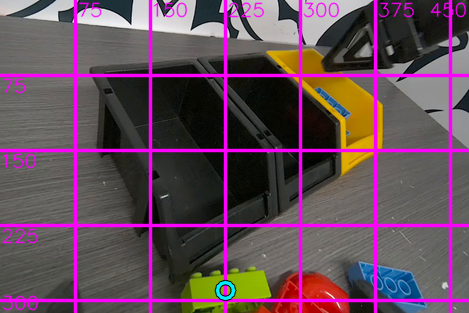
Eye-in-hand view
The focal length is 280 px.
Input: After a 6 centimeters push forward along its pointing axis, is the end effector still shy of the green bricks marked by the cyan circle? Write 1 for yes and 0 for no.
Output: 1
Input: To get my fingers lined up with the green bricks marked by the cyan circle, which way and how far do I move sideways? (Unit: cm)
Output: Right by 1.2 centimeters
